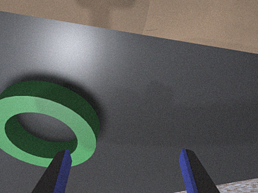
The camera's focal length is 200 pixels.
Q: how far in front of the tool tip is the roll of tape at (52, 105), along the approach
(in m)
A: 0.072 meters more.
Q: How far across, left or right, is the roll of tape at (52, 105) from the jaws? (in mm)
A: That's 68 millimeters left.
